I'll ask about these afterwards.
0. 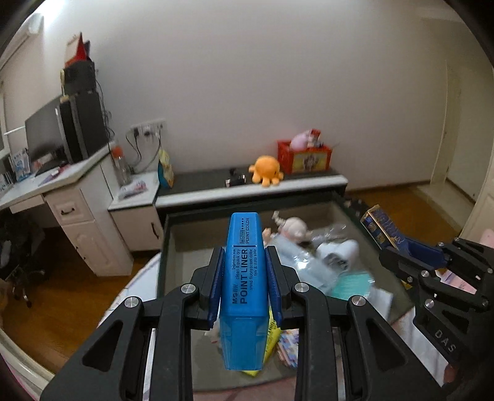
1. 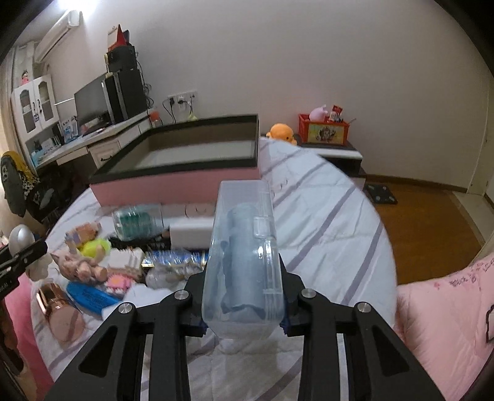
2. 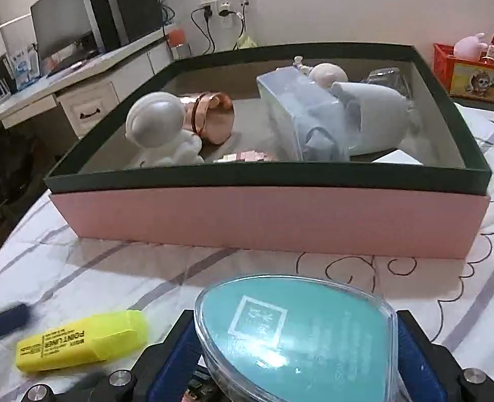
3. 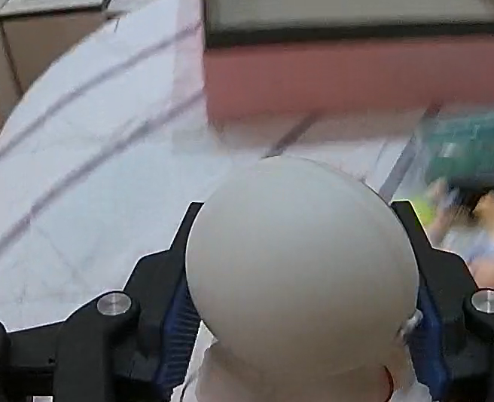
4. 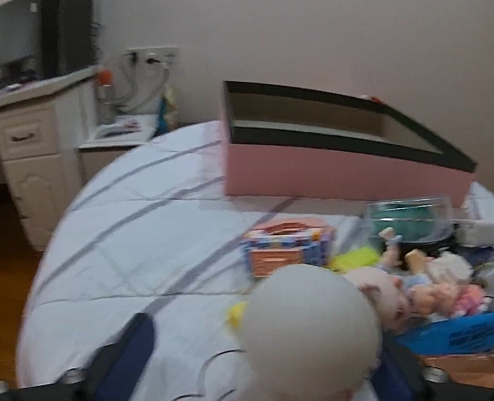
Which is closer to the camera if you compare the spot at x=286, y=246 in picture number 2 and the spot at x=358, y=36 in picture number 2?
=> The spot at x=286, y=246 in picture number 2.
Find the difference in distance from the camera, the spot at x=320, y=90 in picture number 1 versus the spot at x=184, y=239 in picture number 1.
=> Approximately 908 millimetres.
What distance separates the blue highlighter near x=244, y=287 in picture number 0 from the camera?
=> Approximately 90 millimetres.
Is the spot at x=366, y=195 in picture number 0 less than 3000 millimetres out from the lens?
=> Yes.
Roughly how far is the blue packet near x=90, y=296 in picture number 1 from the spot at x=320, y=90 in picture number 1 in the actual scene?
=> Approximately 1514 millimetres.
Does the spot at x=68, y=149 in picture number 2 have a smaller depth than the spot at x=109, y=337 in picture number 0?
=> No.
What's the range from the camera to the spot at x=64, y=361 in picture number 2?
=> Approximately 137 millimetres.
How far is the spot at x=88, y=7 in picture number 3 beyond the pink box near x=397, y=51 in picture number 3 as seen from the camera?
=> Approximately 774 millimetres.
